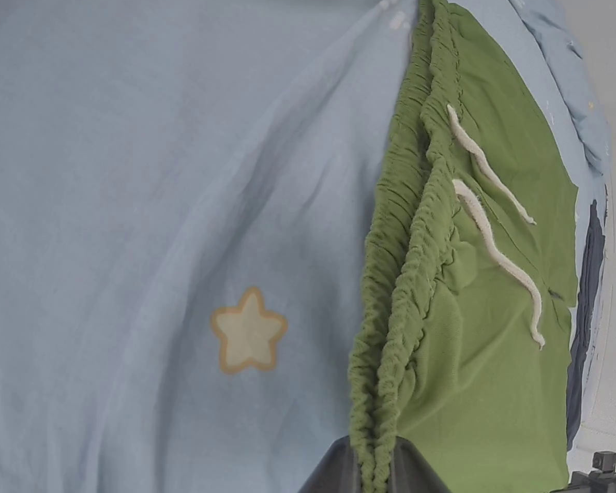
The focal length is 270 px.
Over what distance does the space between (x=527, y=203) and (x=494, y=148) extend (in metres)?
0.083

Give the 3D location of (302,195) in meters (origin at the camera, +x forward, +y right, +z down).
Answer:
(0.133, -0.003, -0.025)

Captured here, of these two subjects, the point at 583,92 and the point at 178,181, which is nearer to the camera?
the point at 178,181

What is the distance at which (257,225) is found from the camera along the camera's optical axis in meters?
0.121

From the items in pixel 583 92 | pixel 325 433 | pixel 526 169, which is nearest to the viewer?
pixel 325 433

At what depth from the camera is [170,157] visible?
0.107 meters

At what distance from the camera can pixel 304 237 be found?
0.430 ft

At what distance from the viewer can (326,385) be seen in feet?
0.412

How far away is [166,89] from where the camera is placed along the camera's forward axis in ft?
0.356

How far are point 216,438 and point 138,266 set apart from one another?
0.258 feet

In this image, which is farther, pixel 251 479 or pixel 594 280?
pixel 594 280

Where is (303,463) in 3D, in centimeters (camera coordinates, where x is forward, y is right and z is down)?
(11.3, -0.8, 11.1)

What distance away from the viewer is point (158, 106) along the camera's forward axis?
0.350ft

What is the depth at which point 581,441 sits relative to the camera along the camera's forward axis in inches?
16.04

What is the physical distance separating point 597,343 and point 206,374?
1.120 metres

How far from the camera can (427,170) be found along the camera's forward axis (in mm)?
145

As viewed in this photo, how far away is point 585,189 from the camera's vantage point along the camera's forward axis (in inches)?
18.92

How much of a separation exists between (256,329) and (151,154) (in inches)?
3.32

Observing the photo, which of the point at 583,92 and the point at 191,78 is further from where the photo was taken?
the point at 583,92

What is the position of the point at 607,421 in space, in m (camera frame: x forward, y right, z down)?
(0.368, 0.902, 0.505)

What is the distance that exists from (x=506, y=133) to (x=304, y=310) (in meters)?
0.267

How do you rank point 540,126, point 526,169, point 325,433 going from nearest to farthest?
point 325,433 → point 526,169 → point 540,126
